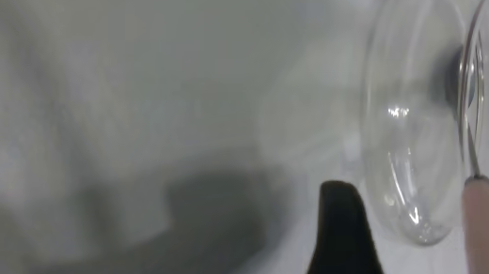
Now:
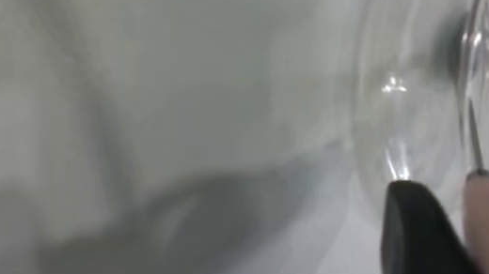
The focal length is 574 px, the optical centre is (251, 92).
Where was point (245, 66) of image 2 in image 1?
[271, 70]
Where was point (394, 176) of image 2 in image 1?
[396, 192]
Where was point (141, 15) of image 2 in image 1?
[189, 15]
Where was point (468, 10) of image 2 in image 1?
[463, 42]
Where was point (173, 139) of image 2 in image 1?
[209, 128]
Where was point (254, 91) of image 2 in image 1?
[277, 94]
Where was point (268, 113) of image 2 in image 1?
[288, 116]
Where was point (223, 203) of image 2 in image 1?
[247, 193]
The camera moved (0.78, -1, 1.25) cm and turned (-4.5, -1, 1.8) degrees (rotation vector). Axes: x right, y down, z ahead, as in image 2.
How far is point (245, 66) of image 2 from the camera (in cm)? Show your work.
Same point in image 1: (271, 70)
Lens distortion: small
Without the rotation = (271, 70) rotated by (4.5, 1, -1.8) degrees = (280, 24)
Shift in y = 24 - 66 = -42 px
Pixels from centre = 24 - 92 = -68 px
Depth = (focal length * move down - pixels from centre * move ahead) / shift = (574 * (-1) - (-68) * 1.25) / (-42) = (-574 - (-85)) / (-42) = -489 / (-42) = 11.6 cm
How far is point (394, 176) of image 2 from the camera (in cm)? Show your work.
Same point in image 1: (396, 192)
Lens distortion: small
Without the rotation = (396, 192) rotated by (4.5, 1, -1.8) degrees = (408, 142)
Shift in y = 142 - 176 = -34 px
Pixels from centre = 142 - 92 = 50 px
Depth = (focal length * move down - pixels from centre * move ahead) / shift = (574 * (-1) - 50 * 1.25) / (-34) = (-574 - 62.5) / (-34) = -636.5 / (-34) = 18.7 cm
